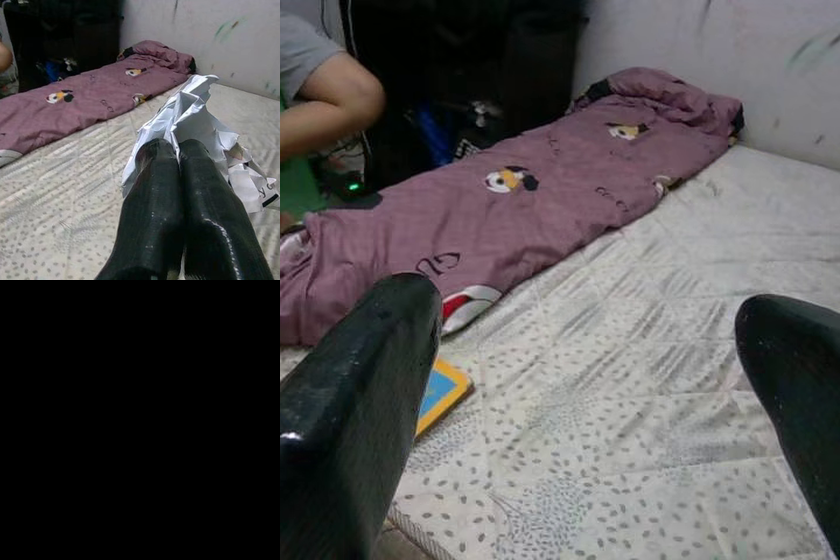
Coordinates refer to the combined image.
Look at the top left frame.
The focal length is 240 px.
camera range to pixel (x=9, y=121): 813mm
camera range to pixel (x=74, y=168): 661mm
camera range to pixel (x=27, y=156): 705mm
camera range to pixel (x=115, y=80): 1149mm
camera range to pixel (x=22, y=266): 440mm
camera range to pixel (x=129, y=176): 111mm
